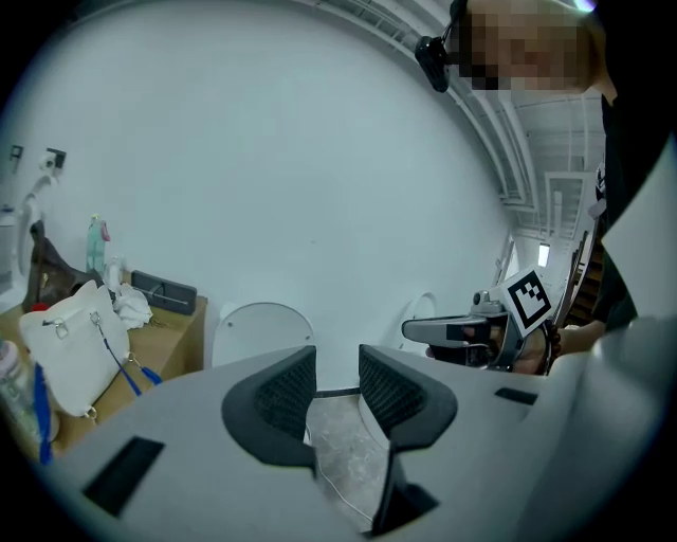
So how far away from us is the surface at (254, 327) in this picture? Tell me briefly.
The surface at (254, 327) appears at a camera distance of 49.9 cm.
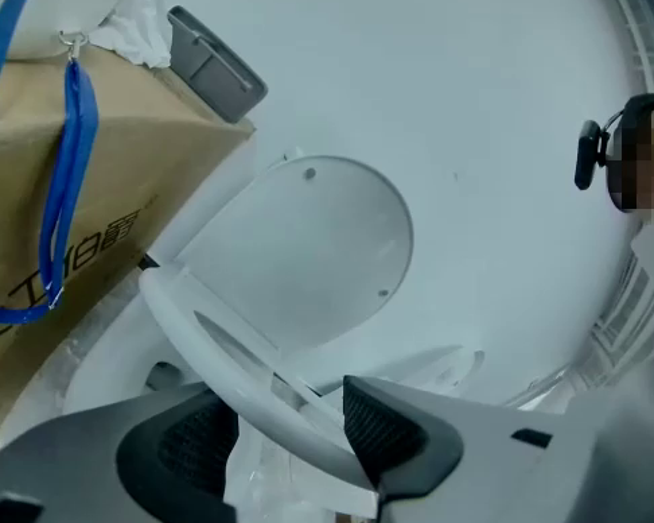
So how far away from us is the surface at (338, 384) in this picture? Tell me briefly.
The surface at (338, 384) appears at a camera distance of 99.0 cm.
